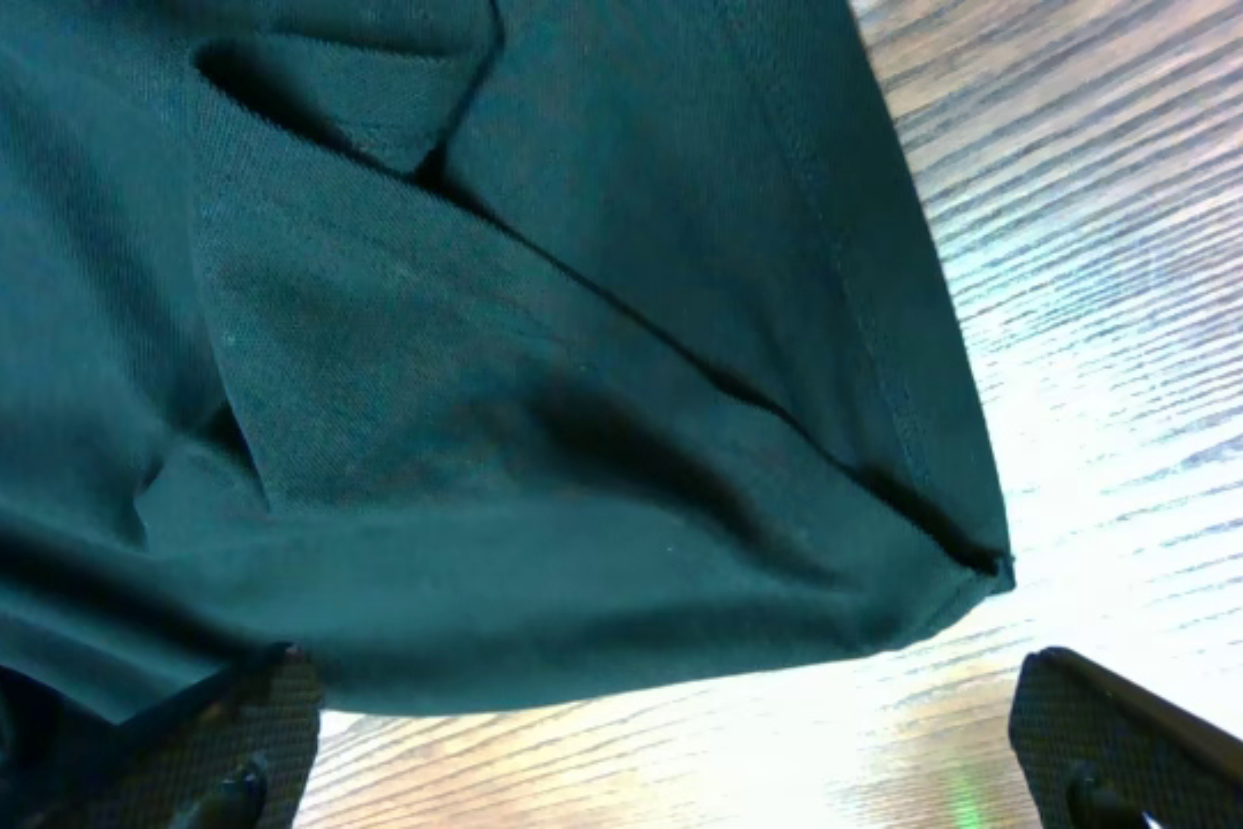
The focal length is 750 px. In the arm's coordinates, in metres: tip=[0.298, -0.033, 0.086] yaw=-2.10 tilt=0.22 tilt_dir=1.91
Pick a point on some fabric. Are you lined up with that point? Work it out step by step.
Fabric: pixel (454, 388)
Spot straight below the gripper: (726, 342)
Error right in the picture ~ -0.066 m
Error up in the picture ~ -0.016 m
Picture right, in the arm's axes = (cos(yaw), sin(yaw)) = (cos(-2.10), sin(-2.10)) = (-0.505, -0.863)
Picture up, in the arm's axes = (-sin(yaw), cos(yaw)) = (0.863, -0.505)
Move = error right * picture right + error up * picture up = -0.066 * (-0.505, -0.863) + (-0.016) * (0.863, -0.505) = (0.020, 0.065) m
New position = tip + move = (0.298, -0.033) + (0.020, 0.065) = (0.318, 0.032) m
Length of the move = sqrt(0.020**2 + 0.065**2) = 0.068 m
Lined up (within 0.02 m)? 0.068 >= 0.02, so no
